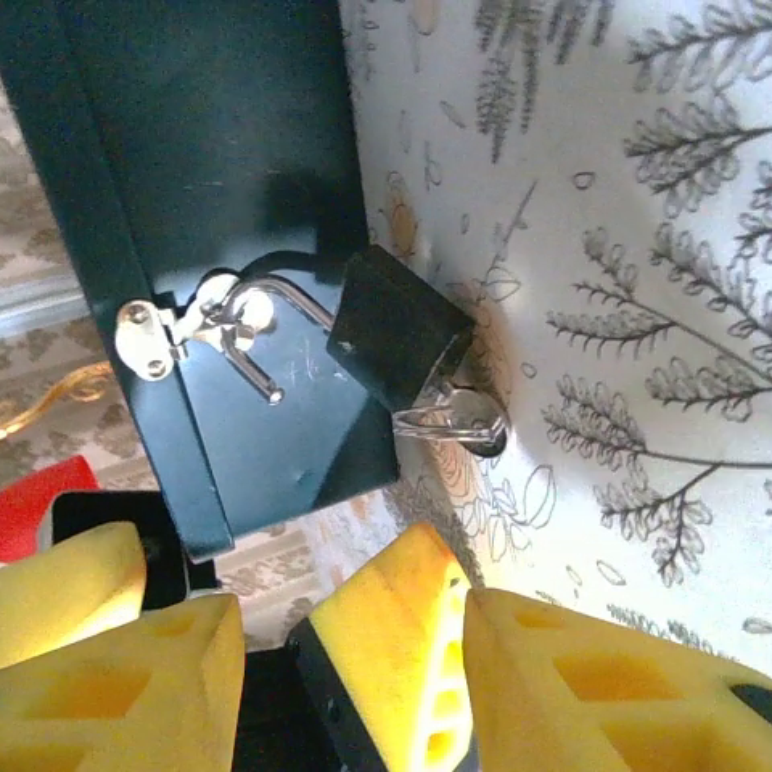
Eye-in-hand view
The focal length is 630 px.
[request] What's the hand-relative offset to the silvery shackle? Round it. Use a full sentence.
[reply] From the current fingertip position, the silvery shackle is reached by moving 3 centimeters to the left, 1 centimeter up and 9 centimeters forward.
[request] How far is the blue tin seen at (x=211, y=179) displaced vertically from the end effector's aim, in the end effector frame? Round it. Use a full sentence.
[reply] In the gripper frame, the blue tin's up/down displacement from the approach line is 5 centimeters up.
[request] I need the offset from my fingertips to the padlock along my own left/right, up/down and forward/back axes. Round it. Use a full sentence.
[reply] From the current fingertip position, the padlock is reached by moving 1 centimeter to the right, 3 centimeters up and 6 centimeters forward.
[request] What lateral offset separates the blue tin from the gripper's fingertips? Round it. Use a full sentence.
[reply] Relative to the jaws, the side-to-side position of the blue tin is 3 centimeters to the left.
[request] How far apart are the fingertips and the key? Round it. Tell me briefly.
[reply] Straight-line range from the fingertips to the key: 5 centimeters.
